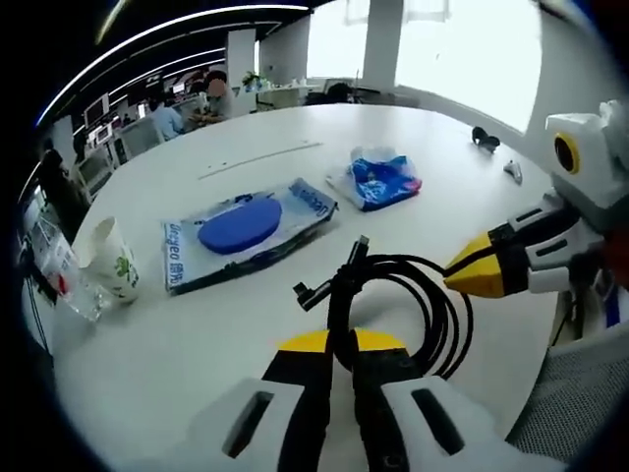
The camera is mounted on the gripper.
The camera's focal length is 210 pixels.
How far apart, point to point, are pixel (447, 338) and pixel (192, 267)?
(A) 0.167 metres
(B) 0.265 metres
(B) 0.265 metres
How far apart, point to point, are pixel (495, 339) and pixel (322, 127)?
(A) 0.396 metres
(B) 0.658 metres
(B) 0.658 metres
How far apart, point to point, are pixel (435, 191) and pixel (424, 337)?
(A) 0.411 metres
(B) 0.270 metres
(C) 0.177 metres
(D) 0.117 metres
(B) 0.270 metres
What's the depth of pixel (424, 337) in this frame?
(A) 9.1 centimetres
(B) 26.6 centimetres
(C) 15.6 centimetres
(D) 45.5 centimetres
(C) 15.6 centimetres
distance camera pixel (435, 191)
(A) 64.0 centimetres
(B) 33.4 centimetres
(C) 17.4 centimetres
(B) 33.4 centimetres
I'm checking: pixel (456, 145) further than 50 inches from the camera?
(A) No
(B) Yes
(A) No
